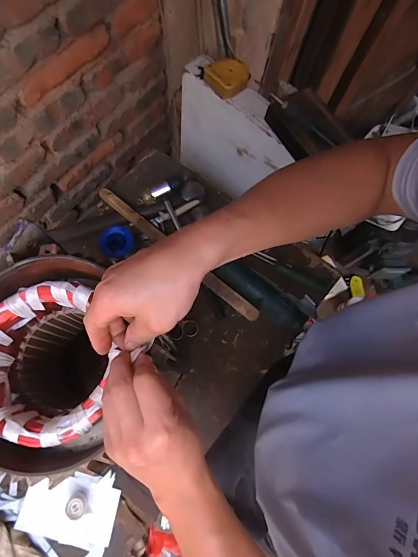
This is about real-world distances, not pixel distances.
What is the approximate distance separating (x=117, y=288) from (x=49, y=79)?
581mm

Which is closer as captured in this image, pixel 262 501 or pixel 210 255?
pixel 210 255

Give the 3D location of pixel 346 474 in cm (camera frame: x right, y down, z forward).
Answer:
(12.3, 18.3, 32.4)

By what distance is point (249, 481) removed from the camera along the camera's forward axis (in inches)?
19.80

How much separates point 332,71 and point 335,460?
951 millimetres

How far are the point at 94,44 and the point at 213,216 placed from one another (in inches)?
23.57

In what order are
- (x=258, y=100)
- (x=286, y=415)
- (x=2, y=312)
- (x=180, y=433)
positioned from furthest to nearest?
(x=258, y=100) → (x=286, y=415) → (x=2, y=312) → (x=180, y=433)

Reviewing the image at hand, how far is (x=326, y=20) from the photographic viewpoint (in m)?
0.799

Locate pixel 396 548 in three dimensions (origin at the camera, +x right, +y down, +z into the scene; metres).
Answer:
(0.125, 0.186, 0.244)

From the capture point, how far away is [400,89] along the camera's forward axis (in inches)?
49.98

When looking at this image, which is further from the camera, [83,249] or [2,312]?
[83,249]

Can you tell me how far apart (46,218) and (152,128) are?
1.364 feet

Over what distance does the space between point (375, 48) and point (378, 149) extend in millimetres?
800

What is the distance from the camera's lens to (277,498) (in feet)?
1.349

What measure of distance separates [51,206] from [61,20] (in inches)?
16.59

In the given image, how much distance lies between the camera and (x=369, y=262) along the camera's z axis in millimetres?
1305

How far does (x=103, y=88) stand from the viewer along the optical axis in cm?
73.4

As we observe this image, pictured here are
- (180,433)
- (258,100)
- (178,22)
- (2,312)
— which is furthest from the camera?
(178,22)

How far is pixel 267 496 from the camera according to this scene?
1.387 ft

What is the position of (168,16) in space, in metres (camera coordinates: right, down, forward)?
(-0.100, -0.589, 0.740)

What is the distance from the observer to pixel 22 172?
69.2 cm

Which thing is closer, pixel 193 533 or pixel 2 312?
pixel 193 533

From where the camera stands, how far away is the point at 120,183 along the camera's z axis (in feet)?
2.311
